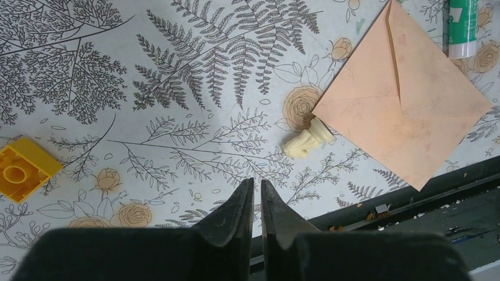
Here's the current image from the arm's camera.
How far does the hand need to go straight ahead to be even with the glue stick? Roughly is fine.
143 millimeters
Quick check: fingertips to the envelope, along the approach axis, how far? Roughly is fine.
110 millimeters
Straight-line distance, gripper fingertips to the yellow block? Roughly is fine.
163 millimeters
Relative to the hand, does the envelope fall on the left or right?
Right
